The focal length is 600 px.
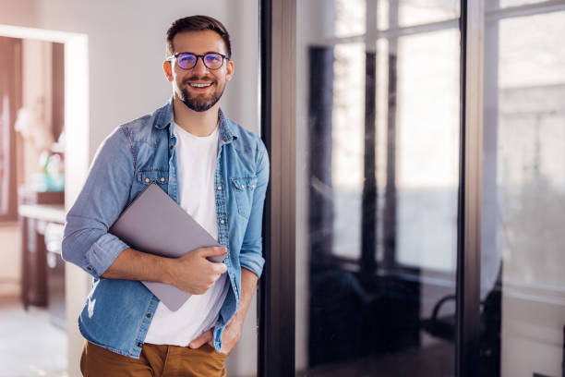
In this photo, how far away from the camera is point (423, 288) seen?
3689 millimetres

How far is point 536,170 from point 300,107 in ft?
4.47

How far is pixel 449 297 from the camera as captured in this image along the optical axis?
11.6 ft

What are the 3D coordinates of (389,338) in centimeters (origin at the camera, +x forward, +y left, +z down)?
(346, -62, 87)

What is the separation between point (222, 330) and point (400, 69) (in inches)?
96.3

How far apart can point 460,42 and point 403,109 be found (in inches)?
30.5

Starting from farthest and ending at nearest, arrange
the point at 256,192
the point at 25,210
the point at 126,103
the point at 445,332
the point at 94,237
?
the point at 25,210, the point at 445,332, the point at 126,103, the point at 256,192, the point at 94,237

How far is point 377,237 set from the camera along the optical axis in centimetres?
376

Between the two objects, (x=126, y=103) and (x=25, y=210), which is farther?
(x=25, y=210)

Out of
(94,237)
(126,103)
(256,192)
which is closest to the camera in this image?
(94,237)

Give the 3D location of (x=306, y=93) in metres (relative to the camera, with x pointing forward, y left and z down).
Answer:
(2.76, -0.11, -0.44)

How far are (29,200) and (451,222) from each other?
3143 millimetres

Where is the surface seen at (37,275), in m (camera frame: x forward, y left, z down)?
(4.70, 1.93, 0.69)

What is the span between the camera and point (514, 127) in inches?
124

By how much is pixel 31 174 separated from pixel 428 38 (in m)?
3.92

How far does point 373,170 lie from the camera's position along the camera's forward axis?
3482 millimetres

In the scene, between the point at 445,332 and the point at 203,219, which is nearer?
the point at 203,219

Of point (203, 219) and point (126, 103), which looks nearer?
point (203, 219)

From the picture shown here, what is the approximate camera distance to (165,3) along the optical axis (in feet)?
6.36

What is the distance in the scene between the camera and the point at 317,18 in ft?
9.29

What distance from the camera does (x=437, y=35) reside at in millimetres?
3270

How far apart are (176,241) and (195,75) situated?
372 millimetres

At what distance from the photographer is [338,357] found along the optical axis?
10.3 feet
